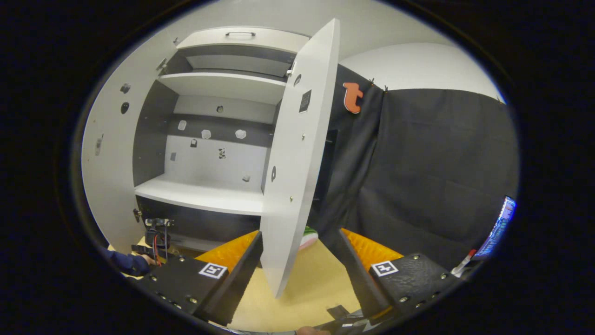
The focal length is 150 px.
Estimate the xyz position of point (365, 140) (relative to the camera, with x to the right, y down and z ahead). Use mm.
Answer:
(452, -228, 889)

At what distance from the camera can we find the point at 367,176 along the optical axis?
971 millimetres

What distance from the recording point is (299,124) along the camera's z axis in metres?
0.213

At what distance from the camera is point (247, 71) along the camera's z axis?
1.676 feet

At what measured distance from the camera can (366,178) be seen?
3.200ft

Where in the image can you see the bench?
(307, 289)

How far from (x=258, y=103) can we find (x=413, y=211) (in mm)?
1072

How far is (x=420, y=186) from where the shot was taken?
65.8 cm

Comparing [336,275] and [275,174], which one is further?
[336,275]

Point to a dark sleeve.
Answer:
(128, 262)

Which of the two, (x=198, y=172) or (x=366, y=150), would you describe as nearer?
(x=198, y=172)

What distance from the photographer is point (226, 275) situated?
6.2 centimetres

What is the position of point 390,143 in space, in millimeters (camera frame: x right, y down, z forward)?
(631, -212, 845)

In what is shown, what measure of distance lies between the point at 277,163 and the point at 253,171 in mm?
352

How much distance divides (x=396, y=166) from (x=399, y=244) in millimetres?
601

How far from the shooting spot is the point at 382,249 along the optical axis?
0.089m

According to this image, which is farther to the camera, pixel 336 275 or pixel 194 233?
pixel 336 275

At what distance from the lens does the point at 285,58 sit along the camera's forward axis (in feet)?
1.256

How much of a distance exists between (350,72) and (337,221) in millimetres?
1214
